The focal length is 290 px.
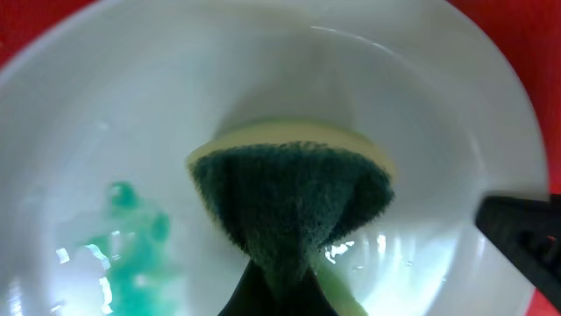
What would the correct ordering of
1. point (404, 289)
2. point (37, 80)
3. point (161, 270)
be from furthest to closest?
point (404, 289) > point (161, 270) > point (37, 80)

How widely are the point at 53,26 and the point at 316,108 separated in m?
0.074

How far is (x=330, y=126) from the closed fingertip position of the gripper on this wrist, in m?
0.048

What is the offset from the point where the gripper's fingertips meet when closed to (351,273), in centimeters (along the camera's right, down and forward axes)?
(2.8, 1.1, 1.5)

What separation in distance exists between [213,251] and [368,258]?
5.9 cm

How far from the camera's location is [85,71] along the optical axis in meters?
0.074

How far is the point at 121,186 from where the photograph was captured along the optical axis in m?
0.087

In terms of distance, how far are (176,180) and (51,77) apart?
0.137 feet

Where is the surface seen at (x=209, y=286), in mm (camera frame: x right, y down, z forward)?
(-24, 43, 96)

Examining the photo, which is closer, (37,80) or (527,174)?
(37,80)

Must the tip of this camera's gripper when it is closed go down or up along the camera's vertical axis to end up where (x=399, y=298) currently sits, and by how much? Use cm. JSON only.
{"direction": "down", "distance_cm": 2.4}

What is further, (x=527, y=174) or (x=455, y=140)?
(x=527, y=174)

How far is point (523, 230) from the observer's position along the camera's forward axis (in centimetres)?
10.6

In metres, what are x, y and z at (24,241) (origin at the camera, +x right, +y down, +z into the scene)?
(-0.074, 0.024, 0.081)

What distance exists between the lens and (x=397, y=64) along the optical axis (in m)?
0.093

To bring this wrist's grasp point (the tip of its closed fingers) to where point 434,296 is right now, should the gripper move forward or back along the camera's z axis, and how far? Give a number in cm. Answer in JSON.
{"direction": "forward", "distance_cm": 2.8}

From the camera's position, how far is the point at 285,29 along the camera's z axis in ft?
0.273

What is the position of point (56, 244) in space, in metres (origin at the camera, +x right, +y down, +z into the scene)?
(-0.068, 0.026, 0.085)

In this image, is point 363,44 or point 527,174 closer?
point 363,44

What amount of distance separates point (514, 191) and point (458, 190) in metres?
0.034

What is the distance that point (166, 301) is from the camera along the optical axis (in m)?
0.095

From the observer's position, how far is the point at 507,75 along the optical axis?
11.1cm

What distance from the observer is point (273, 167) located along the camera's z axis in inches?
3.54

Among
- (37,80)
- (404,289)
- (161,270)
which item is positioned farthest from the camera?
(404,289)

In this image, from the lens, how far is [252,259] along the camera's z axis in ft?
0.266

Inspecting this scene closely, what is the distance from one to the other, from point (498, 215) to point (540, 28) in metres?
0.076
